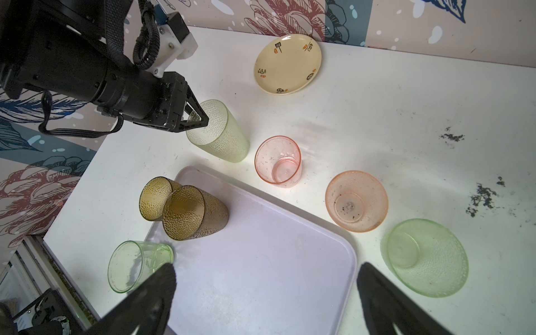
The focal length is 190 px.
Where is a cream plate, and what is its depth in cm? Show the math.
Location: (287, 64)
Edges: (254, 75), (321, 53)
Size in pixels = √((321 - 254)² + (75 - 53)²) = 71 px
Actual size ≈ 15.1 cm
Distance from the camera = focal length · actual size / size in pixels = 190 · 15.1 / 71 = 40.4 cm
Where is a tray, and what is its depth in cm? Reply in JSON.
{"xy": [267, 276], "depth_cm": 31.5}
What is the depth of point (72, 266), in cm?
45.1
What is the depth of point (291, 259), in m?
0.311
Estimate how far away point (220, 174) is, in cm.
40.4
